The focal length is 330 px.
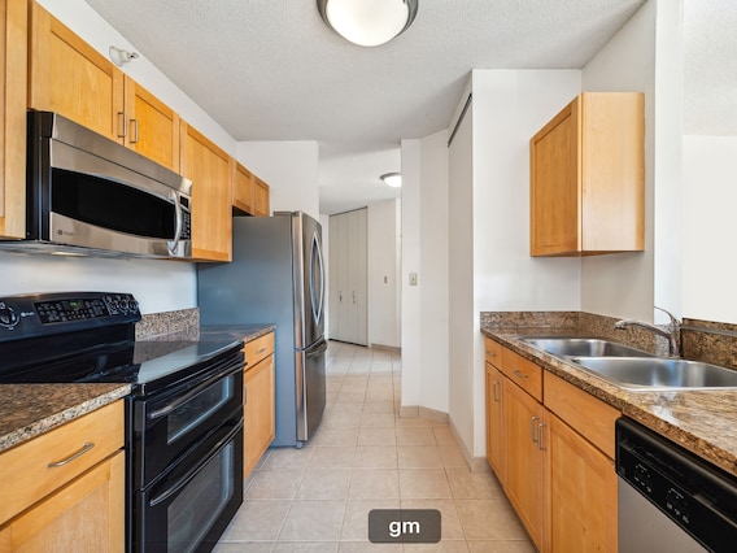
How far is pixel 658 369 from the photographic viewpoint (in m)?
1.28

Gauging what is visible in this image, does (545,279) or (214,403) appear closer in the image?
(214,403)

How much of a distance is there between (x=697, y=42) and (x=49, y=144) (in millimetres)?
2859

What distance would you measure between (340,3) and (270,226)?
4.51ft

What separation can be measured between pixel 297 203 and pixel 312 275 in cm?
93

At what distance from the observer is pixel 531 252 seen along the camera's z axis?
196cm

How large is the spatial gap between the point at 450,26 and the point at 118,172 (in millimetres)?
1667

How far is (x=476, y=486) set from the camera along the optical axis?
1.87 m

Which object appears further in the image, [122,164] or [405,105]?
[405,105]

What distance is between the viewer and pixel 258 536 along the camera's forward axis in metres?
1.58

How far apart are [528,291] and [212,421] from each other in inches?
72.4

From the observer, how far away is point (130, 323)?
1756mm

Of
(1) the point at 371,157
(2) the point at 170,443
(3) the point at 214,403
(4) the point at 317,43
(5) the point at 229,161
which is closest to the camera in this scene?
(2) the point at 170,443

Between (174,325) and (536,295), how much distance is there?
2297mm

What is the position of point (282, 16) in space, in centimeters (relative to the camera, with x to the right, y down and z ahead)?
(-42, -127, 163)

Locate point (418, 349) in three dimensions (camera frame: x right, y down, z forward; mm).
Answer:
(460, 664, 2935)

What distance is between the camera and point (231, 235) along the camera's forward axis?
91.4 inches

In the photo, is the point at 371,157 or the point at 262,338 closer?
the point at 262,338

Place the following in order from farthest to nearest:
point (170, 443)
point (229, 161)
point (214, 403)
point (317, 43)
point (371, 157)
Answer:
point (371, 157) → point (229, 161) → point (317, 43) → point (214, 403) → point (170, 443)

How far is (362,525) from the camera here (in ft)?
5.29

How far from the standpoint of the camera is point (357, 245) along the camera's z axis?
619 cm

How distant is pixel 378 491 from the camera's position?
1.86m

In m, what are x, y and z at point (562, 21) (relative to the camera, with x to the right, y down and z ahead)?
(0.98, -1.29, 1.60)
